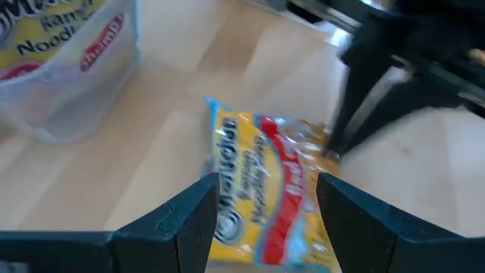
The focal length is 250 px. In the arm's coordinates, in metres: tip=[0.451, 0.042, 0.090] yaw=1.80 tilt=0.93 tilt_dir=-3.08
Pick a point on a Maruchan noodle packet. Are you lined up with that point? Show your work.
Maruchan noodle packet: at (267, 159)
Going straight down, the gripper lands at: (238, 218)
Offset right in the image ≈ 0.022 m
Offset up in the image ≈ 0.044 m
Image right, in the arm's axes = (cos(yaw), sin(yaw)) = (cos(1.80), sin(1.80)) = (-0.227, 0.974)
Image up, in the arm's axes = (-sin(yaw), cos(yaw)) = (-0.974, -0.227)
Move = offset right × image right + offset up × image up = 0.022 × (-0.227, 0.974) + 0.044 × (-0.974, -0.227) = (-0.048, 0.011) m
Goal = tip + move = (0.451, 0.042) + (-0.048, 0.011) = (0.403, 0.053) m
Length of the move = √((-0.048)² + 0.011²) = 0.049 m
Lined up (within 0.02 m)? 0.049 ≥ 0.02, so no
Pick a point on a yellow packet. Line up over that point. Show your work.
Yellow packet: at (41, 23)
Going straight down, the gripper lands at: (238, 218)
Offset right in the image ≈ -0.120 m
Offset up in the image ≈ 0.077 m
Image right, in the arm's axes = (cos(yaw), sin(yaw)) = (cos(1.80), sin(1.80)) = (-0.227, 0.974)
Image up, in the arm's axes = (-sin(yaw), cos(yaw)) = (-0.974, -0.227)
Move = offset right × image right + offset up × image up = -0.120 × (-0.227, 0.974) + 0.077 × (-0.974, -0.227) = (-0.048, -0.134) m
Goal = tip + move = (0.451, 0.042) + (-0.048, -0.134) = (0.403, -0.092) m
Length of the move = √((-0.048)² + (-0.134)²) = 0.142 m
Lined up before moving (within 0.02 m)? 0.142 ≥ 0.02, so no
